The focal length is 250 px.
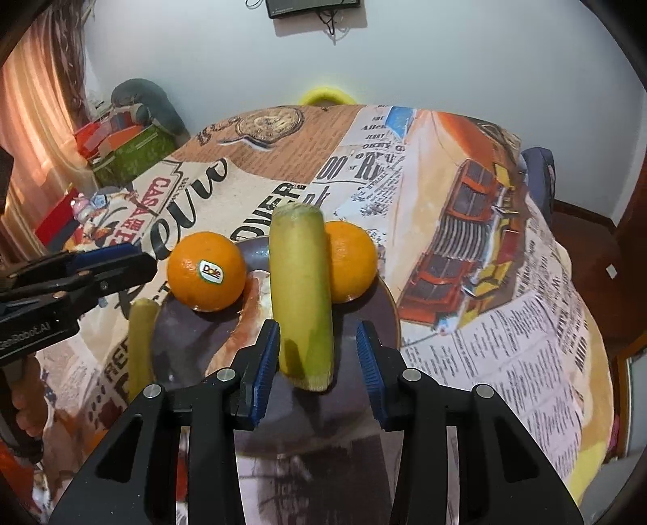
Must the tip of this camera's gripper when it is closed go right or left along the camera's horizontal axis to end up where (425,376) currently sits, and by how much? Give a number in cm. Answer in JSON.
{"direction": "right", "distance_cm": 3.7}

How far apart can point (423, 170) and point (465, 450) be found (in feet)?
0.983

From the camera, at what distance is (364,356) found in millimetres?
99

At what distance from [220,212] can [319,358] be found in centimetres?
24.7

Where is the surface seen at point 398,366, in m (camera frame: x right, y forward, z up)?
(0.030, 0.084, -0.036)

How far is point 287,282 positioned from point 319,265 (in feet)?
0.072

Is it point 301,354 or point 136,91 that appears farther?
point 136,91

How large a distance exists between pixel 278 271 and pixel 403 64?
1150 millimetres

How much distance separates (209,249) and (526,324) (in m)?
0.264

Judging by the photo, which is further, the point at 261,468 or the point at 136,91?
the point at 136,91

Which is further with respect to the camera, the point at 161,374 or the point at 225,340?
the point at 225,340

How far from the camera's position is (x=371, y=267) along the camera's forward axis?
17.6 centimetres

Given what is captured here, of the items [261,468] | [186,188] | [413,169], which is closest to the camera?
[261,468]

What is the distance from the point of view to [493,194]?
24.4cm

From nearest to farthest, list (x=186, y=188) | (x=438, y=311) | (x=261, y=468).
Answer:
(x=261, y=468), (x=438, y=311), (x=186, y=188)

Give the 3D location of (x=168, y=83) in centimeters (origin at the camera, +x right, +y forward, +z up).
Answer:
(-87.3, 98.1, 109.3)

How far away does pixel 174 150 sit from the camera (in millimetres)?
1297

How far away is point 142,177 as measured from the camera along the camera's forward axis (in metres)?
0.352

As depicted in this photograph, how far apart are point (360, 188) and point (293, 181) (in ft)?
0.323

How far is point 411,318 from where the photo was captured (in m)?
0.179

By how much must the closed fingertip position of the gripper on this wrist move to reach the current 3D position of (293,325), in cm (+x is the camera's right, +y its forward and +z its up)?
(-1.4, 1.4, 0.3)

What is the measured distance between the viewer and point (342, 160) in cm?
33.5

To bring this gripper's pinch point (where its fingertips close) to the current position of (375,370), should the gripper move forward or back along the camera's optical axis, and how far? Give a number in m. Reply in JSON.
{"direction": "back", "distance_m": 0.046}

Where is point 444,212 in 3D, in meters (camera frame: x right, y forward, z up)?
(0.136, 0.237, 0.059)

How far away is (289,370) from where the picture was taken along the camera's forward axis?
14.1 cm

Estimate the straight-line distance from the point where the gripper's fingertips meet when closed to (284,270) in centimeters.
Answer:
4.4

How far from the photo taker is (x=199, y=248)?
0.576 feet
